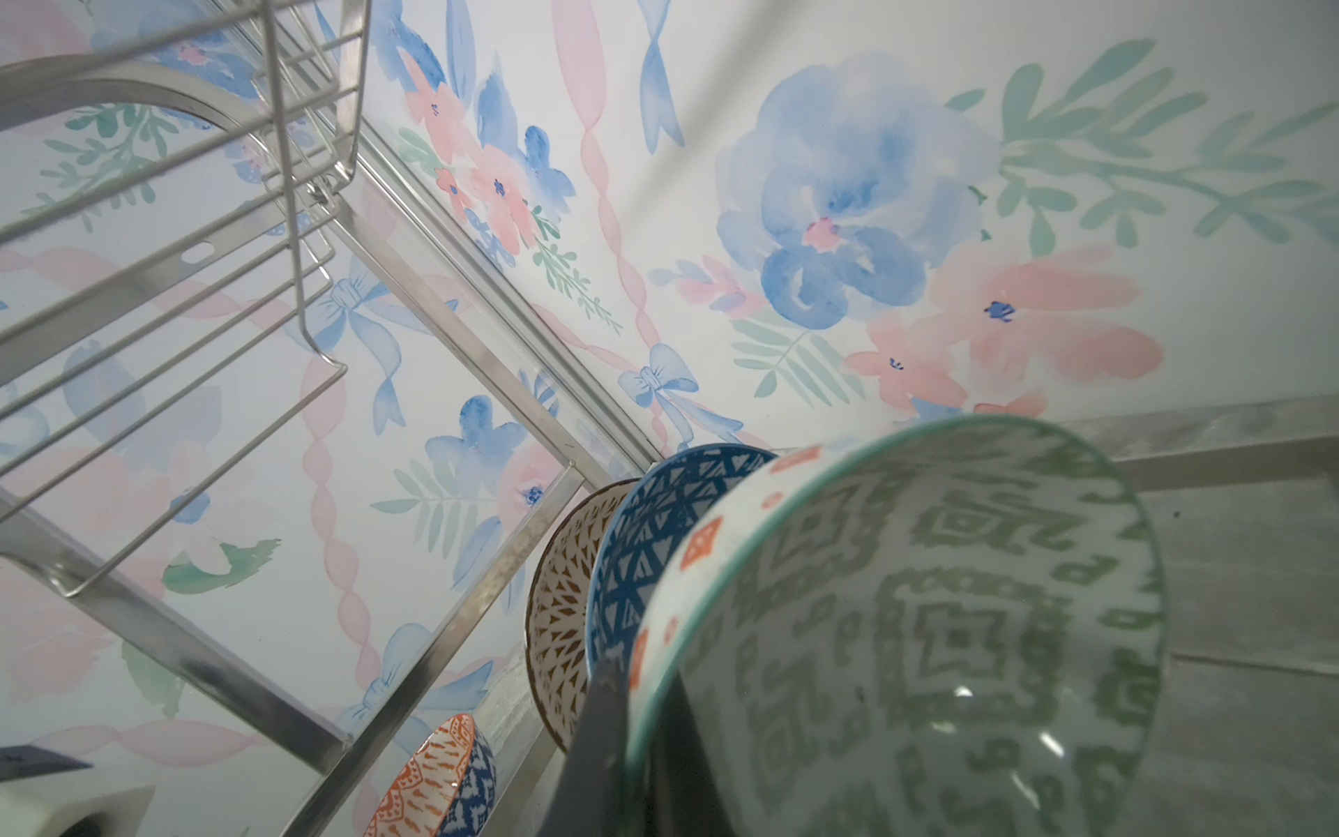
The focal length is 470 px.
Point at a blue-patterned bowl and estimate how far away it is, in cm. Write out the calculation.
Location: (653, 518)
Edge pixels: (585, 642), (723, 444)
Size in pixels = √((723 - 585)² + (642 - 444)²) = 241 px
Physical size ≈ 8.5 cm
Distance from the camera = focal length · physical size / size in pixels = 470 · 8.5 / 241 = 16.6 cm
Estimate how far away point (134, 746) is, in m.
0.406
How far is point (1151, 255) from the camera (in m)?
0.193
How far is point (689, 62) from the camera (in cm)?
26.5
